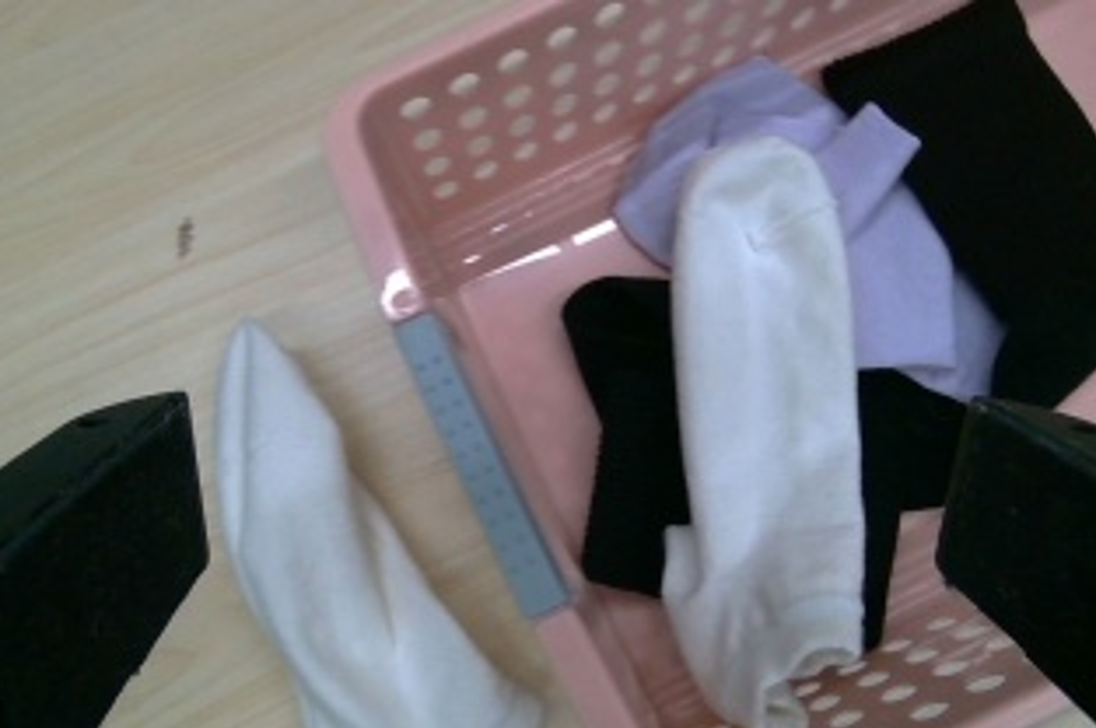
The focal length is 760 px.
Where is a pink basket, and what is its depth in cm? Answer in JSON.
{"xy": [481, 141], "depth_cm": 24.2}
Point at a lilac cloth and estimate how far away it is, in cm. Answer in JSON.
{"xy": [926, 330], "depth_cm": 24.4}
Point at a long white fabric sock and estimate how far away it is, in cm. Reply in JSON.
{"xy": [761, 586], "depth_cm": 19.9}
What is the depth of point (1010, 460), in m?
0.080
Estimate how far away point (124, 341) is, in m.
0.284
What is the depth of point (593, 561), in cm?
24.0
